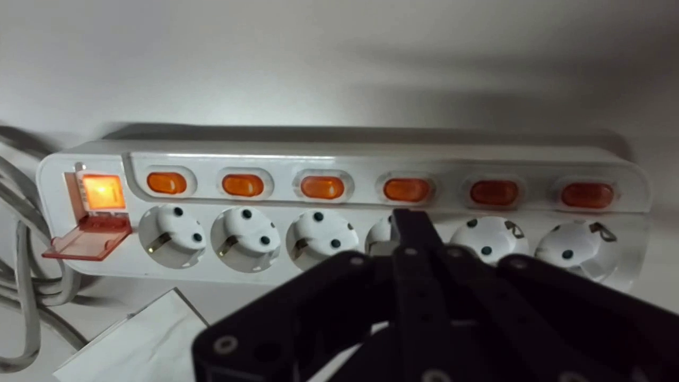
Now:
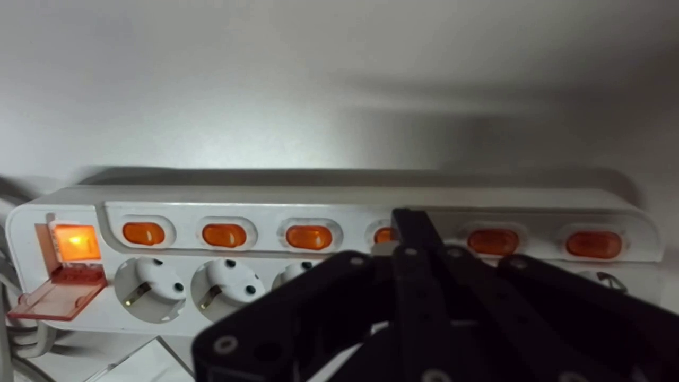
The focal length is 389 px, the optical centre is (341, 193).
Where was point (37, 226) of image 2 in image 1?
[66, 174]
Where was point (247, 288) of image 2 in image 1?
[262, 239]
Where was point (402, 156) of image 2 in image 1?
[410, 115]
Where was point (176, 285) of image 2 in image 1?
[194, 236]
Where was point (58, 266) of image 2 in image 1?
[85, 215]
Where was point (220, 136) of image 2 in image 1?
[237, 93]
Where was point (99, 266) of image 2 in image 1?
[124, 215]
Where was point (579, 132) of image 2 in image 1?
[578, 93]
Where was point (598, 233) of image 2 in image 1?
[591, 184]
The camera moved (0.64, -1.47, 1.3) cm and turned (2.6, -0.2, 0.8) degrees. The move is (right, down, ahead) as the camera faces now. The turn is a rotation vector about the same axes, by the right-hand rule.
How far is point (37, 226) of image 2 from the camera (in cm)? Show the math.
Same point in image 1: (66, 174)
Lens distortion: small
With the camera's turn undone = (66, 174) rotated by (-2.6, 0.2, -0.8) degrees = (68, 196)
Disparity in x = 68 - 37 = 31 px
Pixels from centre = 68 - 341 = -273 px
Depth = (focal length * move right - pixels from centre * move ahead) / disparity = (389 * 0.64 - (-273) * 1.3) / 31 = (248.96 - (-354.9)) / 31 = 603.86 / 31 = 19.5 cm
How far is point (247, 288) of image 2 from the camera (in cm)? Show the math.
Same point in image 1: (262, 239)
Lens distortion: small
With the camera's turn undone = (262, 239) rotated by (-2.6, 0.2, -0.8) degrees = (264, 258)
Disparity in y = 258 - 288 = -30 px
Pixels from centre = 258 - 193 = 65 px
Depth = (focal length * move down - pixels from centre * move ahead) / disparity = (389 * (-1.47) - 65 * 1.3) / (-30) = (-571.83 - 84.5) / (-30) = -656.33 / (-30) = 21.9 cm
